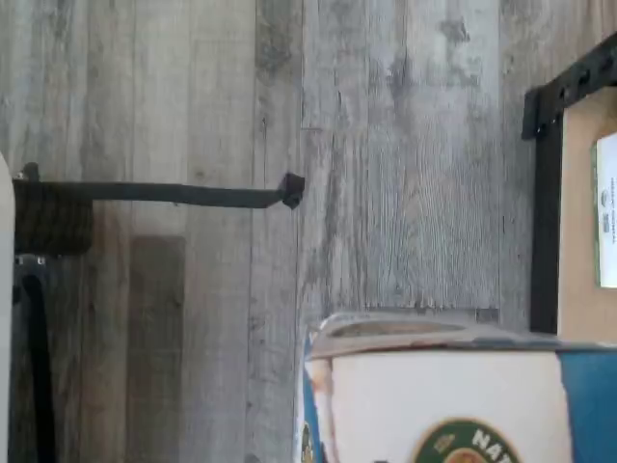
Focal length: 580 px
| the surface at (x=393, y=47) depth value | 0.59 metres |
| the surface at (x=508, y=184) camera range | 0.59 metres |
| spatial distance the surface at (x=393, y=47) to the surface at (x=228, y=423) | 0.41 metres |
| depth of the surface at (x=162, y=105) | 0.60 metres |
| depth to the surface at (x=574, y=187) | 0.51 metres |
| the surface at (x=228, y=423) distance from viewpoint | 0.58 metres |
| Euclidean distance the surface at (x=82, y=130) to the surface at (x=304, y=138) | 0.23 metres |
